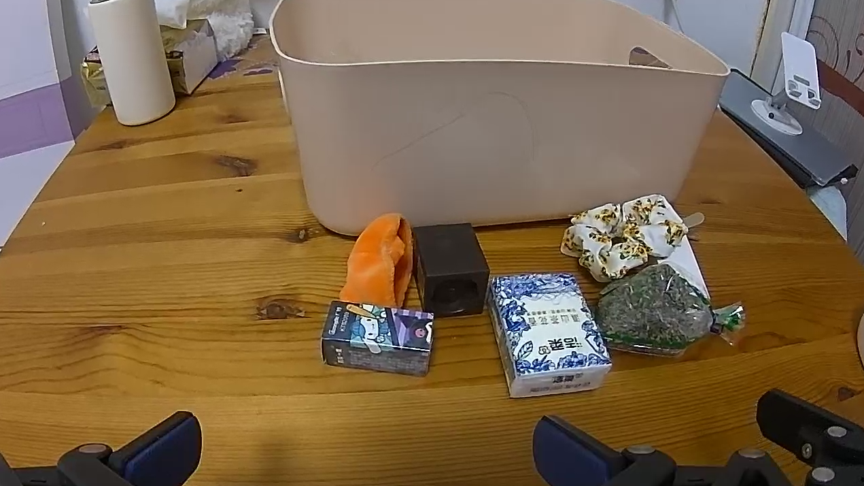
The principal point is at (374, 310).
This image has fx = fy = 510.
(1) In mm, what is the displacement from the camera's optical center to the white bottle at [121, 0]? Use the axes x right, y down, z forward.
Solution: (-218, -259, 352)
